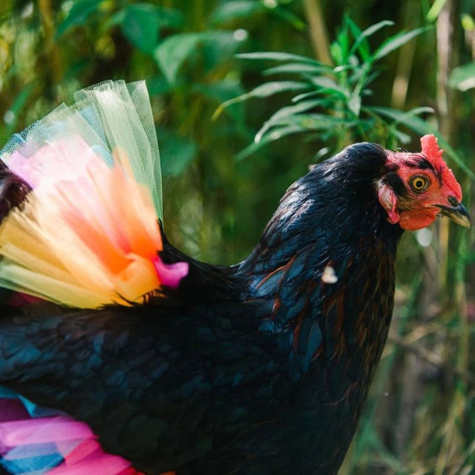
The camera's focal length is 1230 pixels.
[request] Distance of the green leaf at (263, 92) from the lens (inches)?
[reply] Approx. 38.7in.
